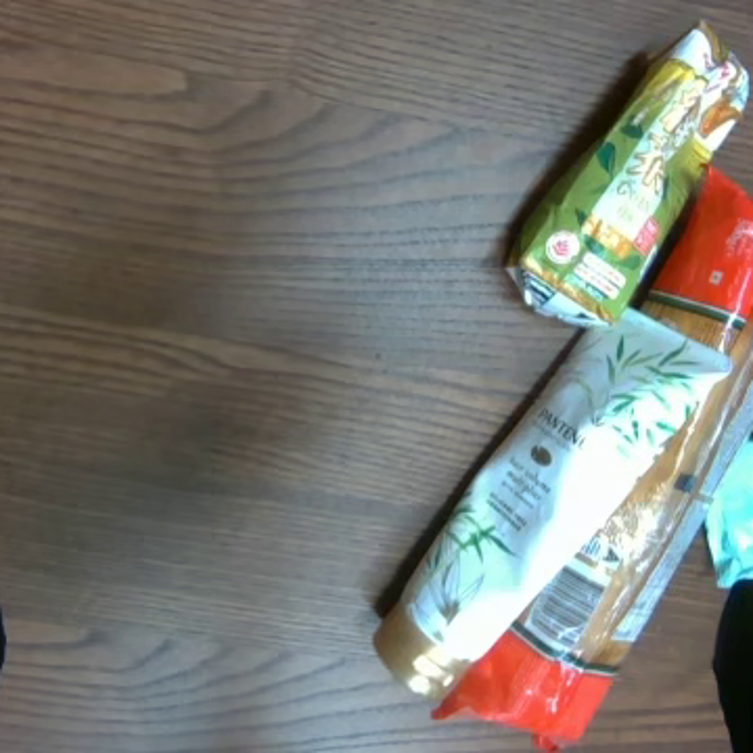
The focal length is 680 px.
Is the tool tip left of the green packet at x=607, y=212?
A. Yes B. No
A
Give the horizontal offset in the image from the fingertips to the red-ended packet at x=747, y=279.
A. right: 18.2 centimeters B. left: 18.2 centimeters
A
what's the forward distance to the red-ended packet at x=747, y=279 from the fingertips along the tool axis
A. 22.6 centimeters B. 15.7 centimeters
A
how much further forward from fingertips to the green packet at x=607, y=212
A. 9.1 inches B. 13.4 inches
A
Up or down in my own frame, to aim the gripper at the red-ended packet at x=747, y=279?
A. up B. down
B
